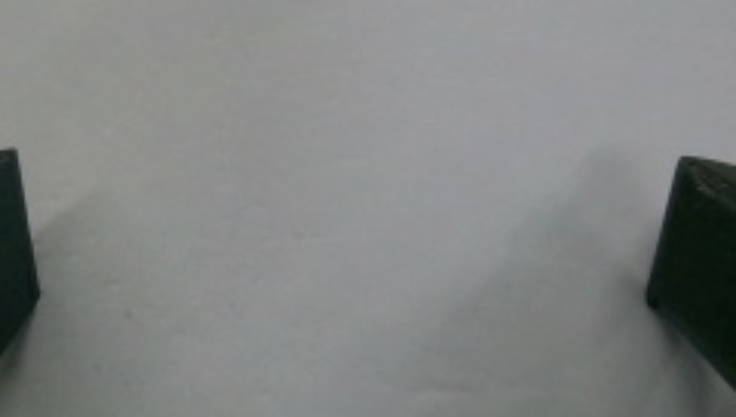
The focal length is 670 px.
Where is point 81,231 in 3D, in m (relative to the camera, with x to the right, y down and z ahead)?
(-0.044, 0.004, 0.098)

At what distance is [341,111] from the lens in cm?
11.2

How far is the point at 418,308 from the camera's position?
10.0 cm

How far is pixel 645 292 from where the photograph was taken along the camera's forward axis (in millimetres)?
105

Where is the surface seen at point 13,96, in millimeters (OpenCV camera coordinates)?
(-59, -19, 105)

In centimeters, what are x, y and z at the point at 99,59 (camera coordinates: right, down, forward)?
(-4.6, -2.6, 11.0)

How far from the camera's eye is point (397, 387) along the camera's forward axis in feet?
0.311

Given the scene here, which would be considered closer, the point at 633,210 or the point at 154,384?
the point at 154,384

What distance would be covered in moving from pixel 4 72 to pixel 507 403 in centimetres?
9.6

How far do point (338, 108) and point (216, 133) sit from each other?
0.82 inches

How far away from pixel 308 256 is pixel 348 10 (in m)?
0.048

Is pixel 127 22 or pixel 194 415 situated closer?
pixel 194 415

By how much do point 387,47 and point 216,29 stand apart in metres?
0.031

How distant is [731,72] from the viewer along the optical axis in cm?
12.6

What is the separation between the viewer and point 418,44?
0.119 metres

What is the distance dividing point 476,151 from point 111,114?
0.060 m

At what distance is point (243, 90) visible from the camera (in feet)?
0.364

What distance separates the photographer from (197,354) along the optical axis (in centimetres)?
9.3

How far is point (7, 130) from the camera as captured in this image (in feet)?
0.336

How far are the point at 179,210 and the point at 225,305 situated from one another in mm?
17
